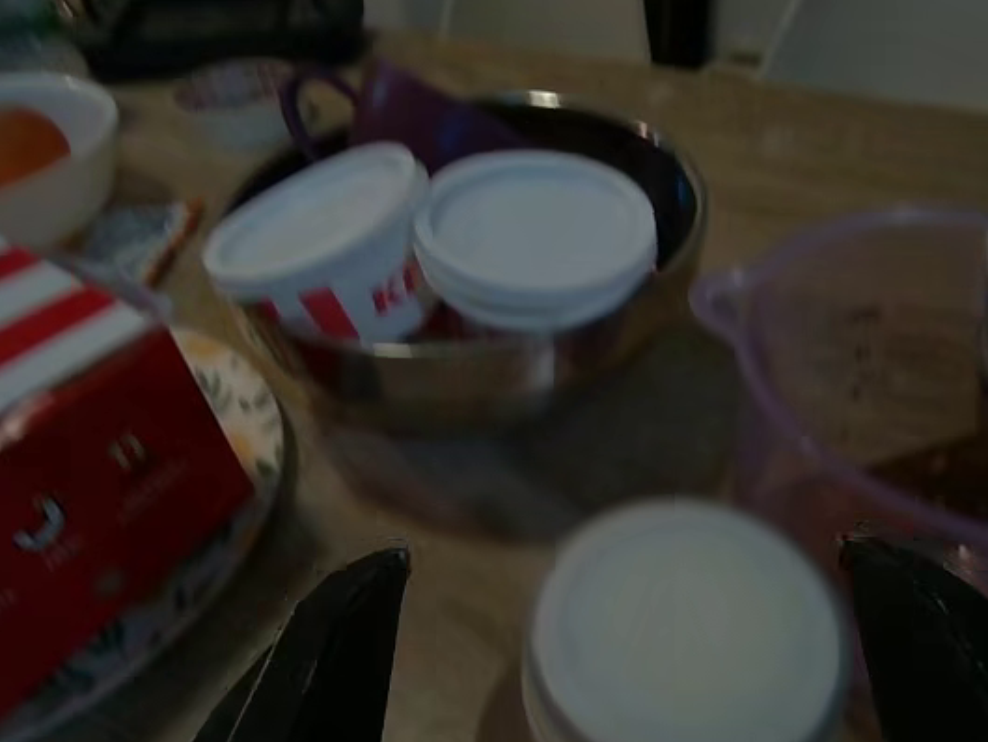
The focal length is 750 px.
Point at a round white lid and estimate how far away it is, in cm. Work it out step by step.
Position in the image: (528, 226)
Edges: (416, 229), (655, 229)
Span in the image = 655 - 416 = 239 px
Actual span ~ 8.7 cm
Distance = focal length * actual span / span in the image = 750 * 8.7 / 239 = 27.3 cm
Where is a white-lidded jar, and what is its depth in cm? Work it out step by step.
Position in the image: (686, 662)
Edges: (526, 646), (842, 699)
Span in the image = sqrt((842 - 526)**2 + (699 - 646)**2) = 320 px
Actual span ~ 4.5 cm
Distance = focal length * actual span / span in the image = 750 * 4.5 / 320 = 10.5 cm
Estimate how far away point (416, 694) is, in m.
0.253
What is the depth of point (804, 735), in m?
0.101
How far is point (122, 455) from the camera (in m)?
0.240
